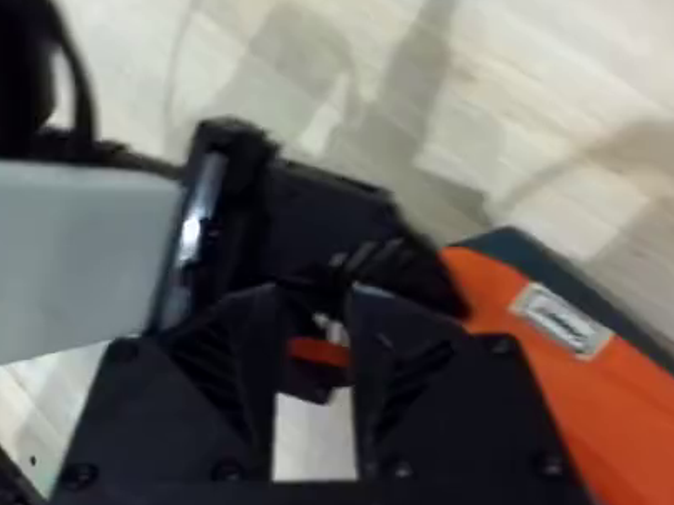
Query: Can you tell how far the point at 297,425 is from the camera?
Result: 0.373 metres
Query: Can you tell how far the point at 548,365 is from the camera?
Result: 0.237 metres
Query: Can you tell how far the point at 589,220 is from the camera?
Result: 0.298 metres
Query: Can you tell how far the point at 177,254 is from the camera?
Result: 0.216 metres
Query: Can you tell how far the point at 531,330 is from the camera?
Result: 0.255 metres
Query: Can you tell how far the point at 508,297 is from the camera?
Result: 0.266 metres
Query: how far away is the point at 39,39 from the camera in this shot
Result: 0.187 metres
